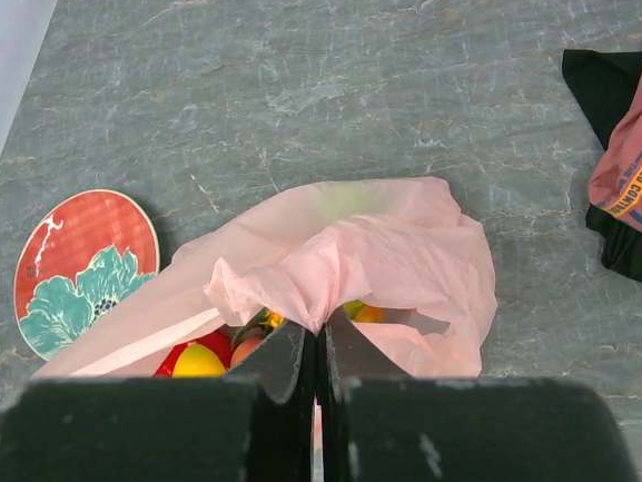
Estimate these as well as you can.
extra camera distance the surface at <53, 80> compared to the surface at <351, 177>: 17.9 cm
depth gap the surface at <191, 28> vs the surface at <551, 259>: 19.5 cm
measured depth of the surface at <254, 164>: 52.3 cm
